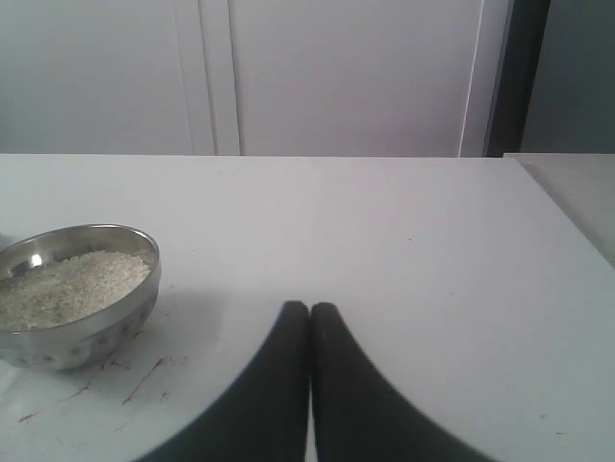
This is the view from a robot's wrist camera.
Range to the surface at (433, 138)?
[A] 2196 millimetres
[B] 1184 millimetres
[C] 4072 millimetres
[B]
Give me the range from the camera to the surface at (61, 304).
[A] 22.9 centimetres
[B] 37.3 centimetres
[B]
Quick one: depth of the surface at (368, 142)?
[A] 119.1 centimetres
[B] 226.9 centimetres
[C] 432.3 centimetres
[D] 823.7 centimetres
[A]
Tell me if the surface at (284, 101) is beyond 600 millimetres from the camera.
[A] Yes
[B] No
[A]
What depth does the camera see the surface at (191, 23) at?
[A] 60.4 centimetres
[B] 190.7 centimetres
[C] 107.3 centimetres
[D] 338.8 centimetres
[C]
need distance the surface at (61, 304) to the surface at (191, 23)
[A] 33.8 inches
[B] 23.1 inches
[A]
